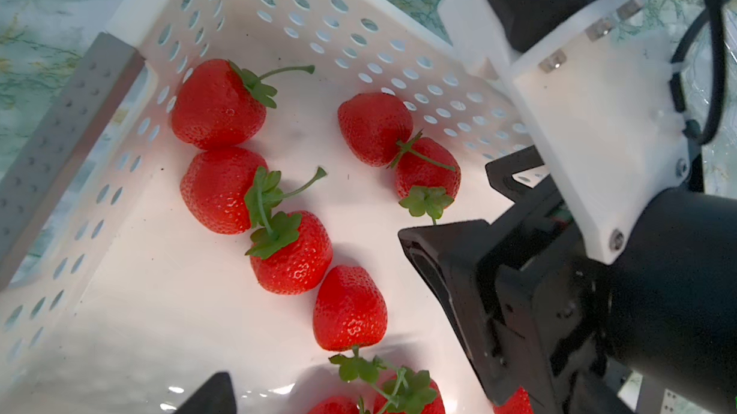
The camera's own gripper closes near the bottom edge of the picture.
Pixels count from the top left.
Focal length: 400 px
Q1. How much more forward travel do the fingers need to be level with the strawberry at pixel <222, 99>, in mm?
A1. 121 millimetres

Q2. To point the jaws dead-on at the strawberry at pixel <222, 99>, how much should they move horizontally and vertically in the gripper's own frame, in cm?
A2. 8.2 centimetres to the left / 2.9 centimetres up

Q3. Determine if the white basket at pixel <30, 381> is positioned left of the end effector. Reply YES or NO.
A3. YES

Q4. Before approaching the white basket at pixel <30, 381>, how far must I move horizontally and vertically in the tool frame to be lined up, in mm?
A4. 162 millimetres to the left / 72 millimetres down

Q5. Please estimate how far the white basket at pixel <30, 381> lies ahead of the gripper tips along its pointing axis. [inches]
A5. 2.2 inches

